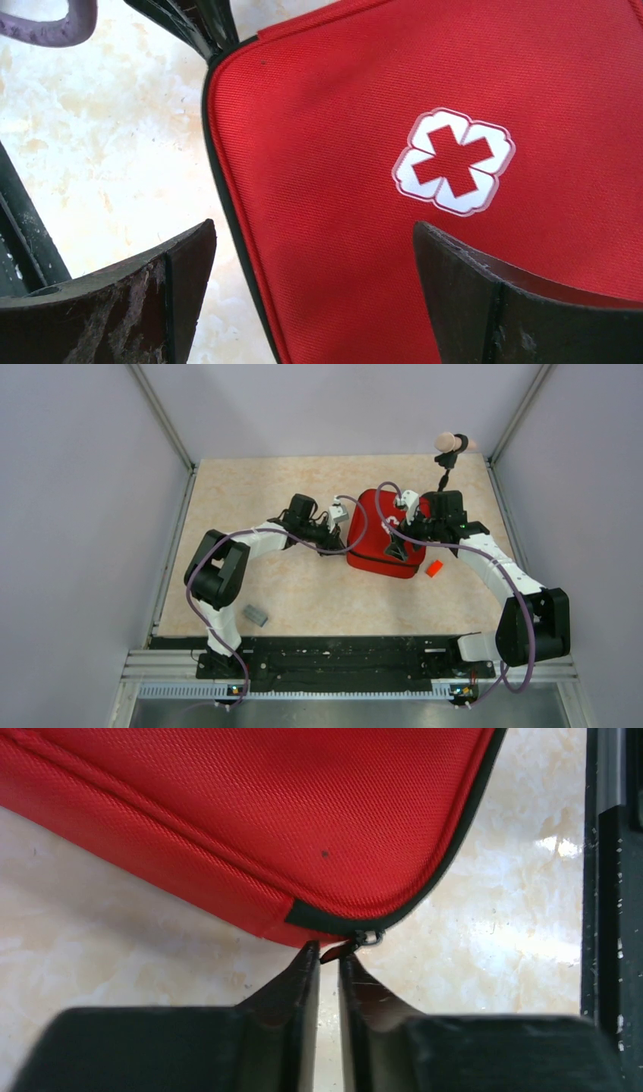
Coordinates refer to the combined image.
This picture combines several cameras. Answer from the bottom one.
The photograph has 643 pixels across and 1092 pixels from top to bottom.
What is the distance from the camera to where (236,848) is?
0.118 m

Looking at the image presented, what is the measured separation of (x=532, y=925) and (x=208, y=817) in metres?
0.262

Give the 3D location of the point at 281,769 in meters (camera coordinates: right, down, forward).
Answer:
(-0.017, -0.052, 0.122)

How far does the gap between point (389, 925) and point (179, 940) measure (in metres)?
0.126

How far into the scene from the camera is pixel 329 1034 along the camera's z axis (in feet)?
0.671

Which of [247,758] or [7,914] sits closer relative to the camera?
[247,758]

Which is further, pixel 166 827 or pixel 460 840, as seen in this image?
pixel 460 840

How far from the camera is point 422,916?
23.8 cm

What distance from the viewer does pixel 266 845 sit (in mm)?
119

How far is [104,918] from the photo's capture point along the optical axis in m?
0.180

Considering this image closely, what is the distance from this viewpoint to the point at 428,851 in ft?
0.431

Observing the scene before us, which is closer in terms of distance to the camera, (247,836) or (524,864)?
(247,836)

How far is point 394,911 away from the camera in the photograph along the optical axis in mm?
128

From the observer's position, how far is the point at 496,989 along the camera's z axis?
0.805 feet

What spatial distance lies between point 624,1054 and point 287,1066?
34.3cm

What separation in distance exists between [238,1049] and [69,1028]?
0.017m

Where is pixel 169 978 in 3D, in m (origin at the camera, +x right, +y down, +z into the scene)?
(-0.089, 0.038, 0.184)
